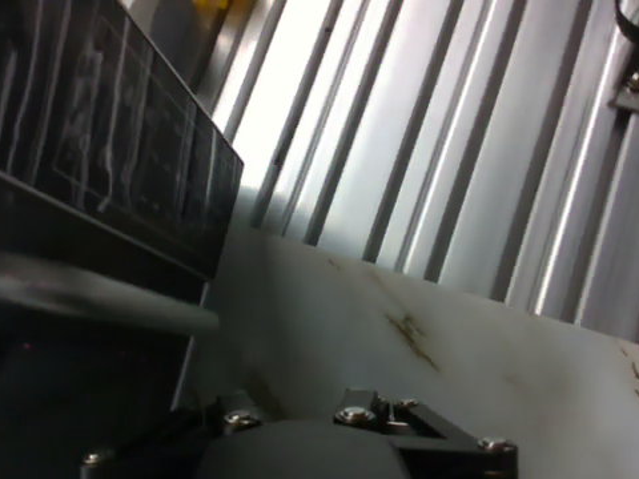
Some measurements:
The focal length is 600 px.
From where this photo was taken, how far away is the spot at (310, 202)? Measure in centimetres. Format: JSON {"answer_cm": 35}
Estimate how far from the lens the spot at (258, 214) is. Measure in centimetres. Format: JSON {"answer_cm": 36}
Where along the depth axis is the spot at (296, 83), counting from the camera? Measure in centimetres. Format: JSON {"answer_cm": 37}
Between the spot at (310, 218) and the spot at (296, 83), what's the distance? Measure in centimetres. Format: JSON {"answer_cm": 9}
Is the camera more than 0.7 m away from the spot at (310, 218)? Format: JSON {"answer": false}
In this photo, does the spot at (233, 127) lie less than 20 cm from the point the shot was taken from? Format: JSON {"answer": false}
